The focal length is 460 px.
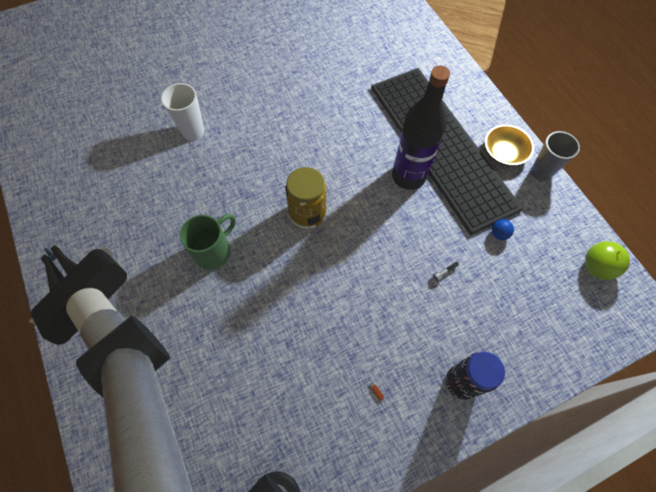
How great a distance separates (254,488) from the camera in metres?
0.573

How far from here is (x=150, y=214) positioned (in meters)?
0.968

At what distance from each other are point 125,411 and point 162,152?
0.778 m

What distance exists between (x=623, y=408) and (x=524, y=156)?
0.539 m

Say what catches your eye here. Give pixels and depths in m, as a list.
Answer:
- ball [503, 230]: 0.915 m
- cup [551, 161]: 0.935 m
- jar [306, 198]: 0.846 m

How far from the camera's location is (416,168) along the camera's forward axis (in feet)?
3.019

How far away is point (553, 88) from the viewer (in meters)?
2.195

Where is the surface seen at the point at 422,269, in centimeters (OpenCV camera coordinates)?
(19.0, 4.7, 92.2)

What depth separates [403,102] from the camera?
3.516 feet

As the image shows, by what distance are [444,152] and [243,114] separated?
0.469m

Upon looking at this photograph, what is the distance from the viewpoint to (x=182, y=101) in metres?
1.001

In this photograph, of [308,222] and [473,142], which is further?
[473,142]

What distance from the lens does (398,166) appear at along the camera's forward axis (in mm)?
952

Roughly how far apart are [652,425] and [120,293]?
3.037 feet

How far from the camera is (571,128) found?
2.101 m

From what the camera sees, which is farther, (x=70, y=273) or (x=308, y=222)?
(x=308, y=222)

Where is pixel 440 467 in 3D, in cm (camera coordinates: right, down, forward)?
(19.0, 37.4, 77.7)
